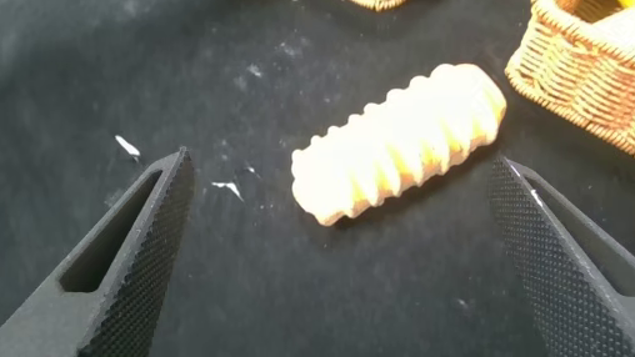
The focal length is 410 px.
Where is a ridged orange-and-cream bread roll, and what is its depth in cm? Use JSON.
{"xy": [414, 136], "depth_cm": 24.7}
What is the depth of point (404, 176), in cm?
24.9
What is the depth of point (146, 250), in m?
0.090
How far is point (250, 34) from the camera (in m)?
0.359
